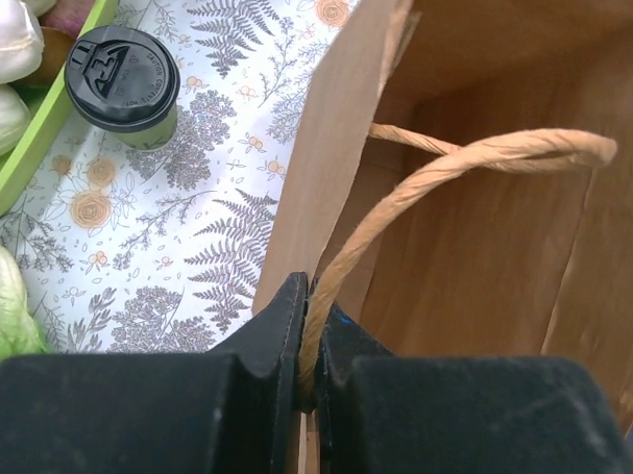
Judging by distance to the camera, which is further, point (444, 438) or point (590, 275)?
point (590, 275)

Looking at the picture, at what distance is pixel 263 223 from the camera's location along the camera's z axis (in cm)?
45.7

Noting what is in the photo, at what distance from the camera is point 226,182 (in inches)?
17.84

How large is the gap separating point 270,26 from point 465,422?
52.8 cm

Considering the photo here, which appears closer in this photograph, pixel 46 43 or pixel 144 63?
pixel 144 63

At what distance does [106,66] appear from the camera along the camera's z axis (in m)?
0.33

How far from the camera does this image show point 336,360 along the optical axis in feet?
0.24

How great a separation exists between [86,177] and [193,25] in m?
0.21

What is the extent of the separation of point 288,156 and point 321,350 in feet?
1.34

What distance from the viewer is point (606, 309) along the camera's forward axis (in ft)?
0.56

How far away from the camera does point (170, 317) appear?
42.6 cm

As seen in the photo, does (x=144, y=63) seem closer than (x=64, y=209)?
Yes

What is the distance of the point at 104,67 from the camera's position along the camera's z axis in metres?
0.33

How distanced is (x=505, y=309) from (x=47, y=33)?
0.43 metres

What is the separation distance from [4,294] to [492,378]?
16.71 inches

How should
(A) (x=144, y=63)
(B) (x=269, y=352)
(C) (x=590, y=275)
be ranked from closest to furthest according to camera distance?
(B) (x=269, y=352)
(C) (x=590, y=275)
(A) (x=144, y=63)

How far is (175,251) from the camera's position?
434 mm

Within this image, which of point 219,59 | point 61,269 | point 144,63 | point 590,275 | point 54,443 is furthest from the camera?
point 219,59

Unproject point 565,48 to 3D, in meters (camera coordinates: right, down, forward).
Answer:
(0.132, -0.100, 0.216)

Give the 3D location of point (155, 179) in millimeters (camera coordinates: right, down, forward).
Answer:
(-173, -62, 438)

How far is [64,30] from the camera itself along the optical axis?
0.38 m

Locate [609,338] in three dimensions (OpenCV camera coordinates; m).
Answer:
(0.121, 0.042, 0.169)

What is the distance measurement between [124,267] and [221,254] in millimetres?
100
